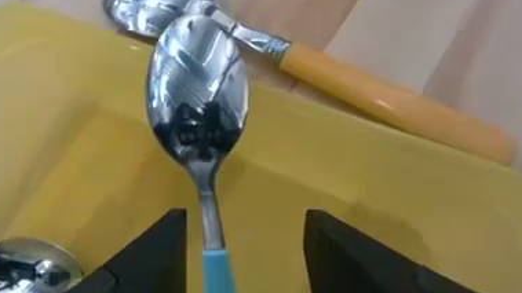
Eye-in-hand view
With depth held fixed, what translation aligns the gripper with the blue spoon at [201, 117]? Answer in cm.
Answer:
1.1 centimetres left, 2.3 centimetres up
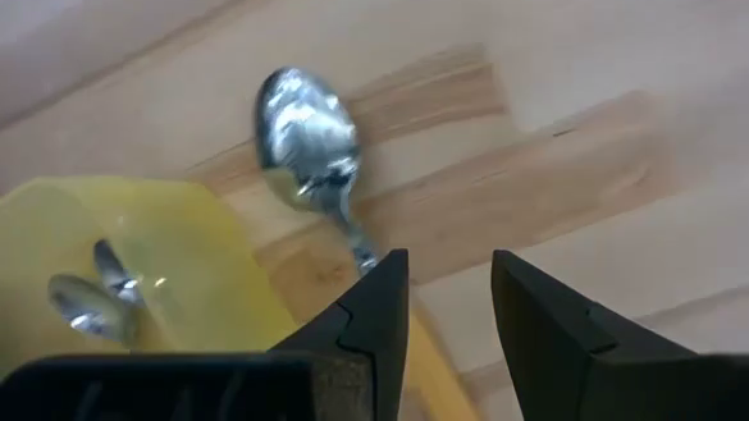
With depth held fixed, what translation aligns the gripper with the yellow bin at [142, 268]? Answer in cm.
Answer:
9.3 centimetres left, 0.9 centimetres down
